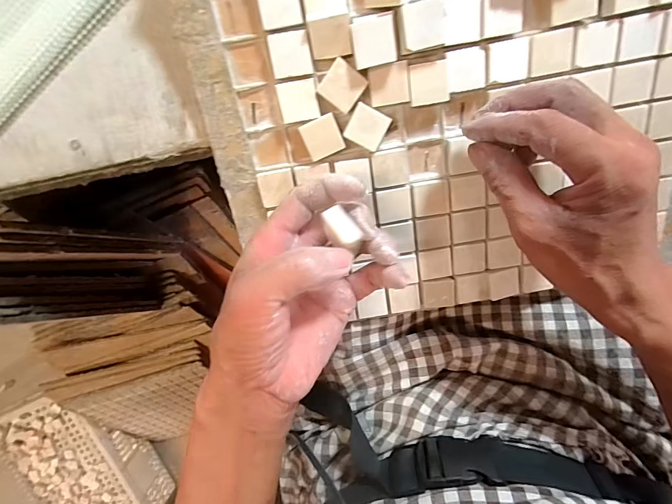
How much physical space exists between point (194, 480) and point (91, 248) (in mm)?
377

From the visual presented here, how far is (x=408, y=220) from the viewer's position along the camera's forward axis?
0.946 feet

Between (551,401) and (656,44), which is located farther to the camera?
(551,401)

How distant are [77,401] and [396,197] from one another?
0.84 m

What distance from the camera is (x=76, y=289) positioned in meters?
0.51

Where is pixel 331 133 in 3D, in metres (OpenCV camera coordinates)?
(-0.003, -0.082, 0.257)

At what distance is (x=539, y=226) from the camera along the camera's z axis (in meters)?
0.20

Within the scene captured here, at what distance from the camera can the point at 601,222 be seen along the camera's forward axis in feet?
0.59

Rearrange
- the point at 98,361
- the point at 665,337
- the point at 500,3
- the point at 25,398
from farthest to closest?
the point at 25,398
the point at 98,361
the point at 500,3
the point at 665,337

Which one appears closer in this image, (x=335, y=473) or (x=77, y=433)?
(x=335, y=473)

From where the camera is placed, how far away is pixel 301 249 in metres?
0.20

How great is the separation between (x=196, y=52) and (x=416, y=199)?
0.18 meters

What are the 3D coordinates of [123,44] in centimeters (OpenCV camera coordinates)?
(-15.1, -14.8, 26.5)

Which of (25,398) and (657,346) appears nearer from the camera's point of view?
(657,346)

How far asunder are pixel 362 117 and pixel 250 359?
0.17 meters

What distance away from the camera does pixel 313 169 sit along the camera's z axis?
0.878 feet

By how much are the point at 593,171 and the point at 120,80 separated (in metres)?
0.30

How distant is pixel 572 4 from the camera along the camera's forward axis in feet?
0.76

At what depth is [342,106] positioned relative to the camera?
24.9 centimetres

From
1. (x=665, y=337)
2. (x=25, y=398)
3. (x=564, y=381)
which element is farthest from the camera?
(x=25, y=398)

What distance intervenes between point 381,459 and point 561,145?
0.27 meters

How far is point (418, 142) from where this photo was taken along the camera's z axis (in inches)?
10.69

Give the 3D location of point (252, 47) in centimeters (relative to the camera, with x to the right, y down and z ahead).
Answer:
(-5.5, -13.5, 24.5)
